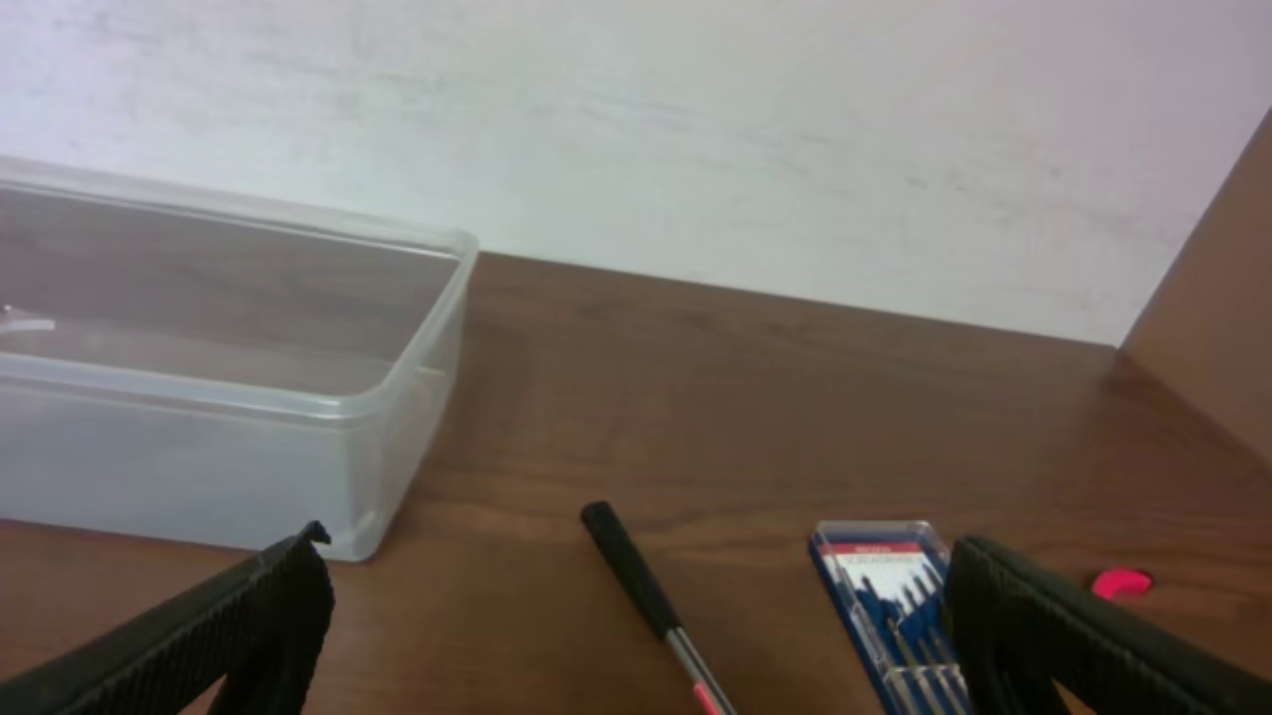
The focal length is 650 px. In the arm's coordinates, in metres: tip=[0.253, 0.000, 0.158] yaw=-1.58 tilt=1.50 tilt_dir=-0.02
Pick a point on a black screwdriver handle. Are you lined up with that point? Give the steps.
Black screwdriver handle: at (599, 515)
Where the gripper would land if it went straight down: below the picture
Gap right in the picture ≈ 0.003 m
Gap up in the picture ≈ 0.186 m
Picture right, in the arm's axes = (cos(yaw), sin(yaw)) = (cos(-1.58), sin(-1.58)) = (-0.009, -1.000)
Picture up, in the arm's axes = (-sin(yaw), cos(yaw)) = (1.000, -0.009)
Move = gap right * picture right + gap up * picture up = 0.003 * (-0.009, -1.000) + 0.186 * (1.000, -0.009) = (0.186, -0.005) m
Goal = tip + move = (0.253, 0.000) + (0.186, -0.005) = (0.439, -0.005) m
Distance to move = sqrt(0.186^2 + (-0.005)^2) = 0.186 m
Lined up (within 0.02 m)? 0.186 >= 0.02, so no
